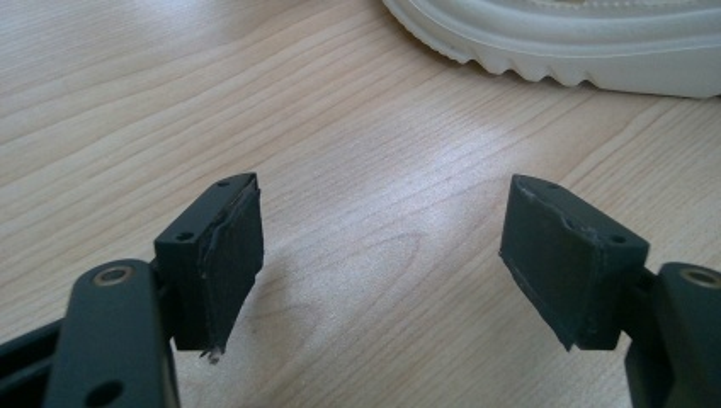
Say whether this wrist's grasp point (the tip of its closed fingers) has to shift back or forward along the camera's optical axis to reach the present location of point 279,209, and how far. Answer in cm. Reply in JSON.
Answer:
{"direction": "forward", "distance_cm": 1.9}

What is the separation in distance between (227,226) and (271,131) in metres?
0.073

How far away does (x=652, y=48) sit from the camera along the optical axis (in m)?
0.148

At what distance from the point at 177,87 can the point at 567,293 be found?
157 mm

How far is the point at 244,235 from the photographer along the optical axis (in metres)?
0.088

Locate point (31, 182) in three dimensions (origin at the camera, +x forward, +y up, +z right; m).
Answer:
(0.129, 0.008, -0.116)

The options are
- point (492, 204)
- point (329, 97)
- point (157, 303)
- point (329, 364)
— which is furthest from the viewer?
point (329, 97)

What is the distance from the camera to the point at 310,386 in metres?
0.101

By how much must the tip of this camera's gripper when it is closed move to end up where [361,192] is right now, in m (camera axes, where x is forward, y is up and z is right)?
(0.023, -0.001, -0.004)

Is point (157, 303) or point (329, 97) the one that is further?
point (329, 97)

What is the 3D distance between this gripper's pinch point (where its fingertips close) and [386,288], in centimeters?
3.2

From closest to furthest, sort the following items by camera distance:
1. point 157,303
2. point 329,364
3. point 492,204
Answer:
point 157,303 → point 329,364 → point 492,204

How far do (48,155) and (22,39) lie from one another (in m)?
0.072

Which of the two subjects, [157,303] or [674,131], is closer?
[157,303]

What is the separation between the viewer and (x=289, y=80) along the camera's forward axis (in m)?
0.156

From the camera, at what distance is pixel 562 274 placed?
0.261ft

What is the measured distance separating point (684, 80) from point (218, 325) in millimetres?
198

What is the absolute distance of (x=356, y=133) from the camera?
144mm

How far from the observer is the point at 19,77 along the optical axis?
15.3 cm

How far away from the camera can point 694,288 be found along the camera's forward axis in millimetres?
62

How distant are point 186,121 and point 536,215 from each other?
12.9 cm

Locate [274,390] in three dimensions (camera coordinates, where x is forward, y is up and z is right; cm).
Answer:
(10.0, -5.1, -2.3)

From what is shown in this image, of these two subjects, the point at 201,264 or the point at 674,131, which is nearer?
the point at 201,264

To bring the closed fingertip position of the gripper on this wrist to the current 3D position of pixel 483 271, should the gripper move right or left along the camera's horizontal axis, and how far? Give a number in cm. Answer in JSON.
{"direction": "right", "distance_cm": 3.5}

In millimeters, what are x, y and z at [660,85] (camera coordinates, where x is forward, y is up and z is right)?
(155, 50, 127)

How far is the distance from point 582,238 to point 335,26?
5.82 inches

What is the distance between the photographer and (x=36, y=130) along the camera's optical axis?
140 millimetres
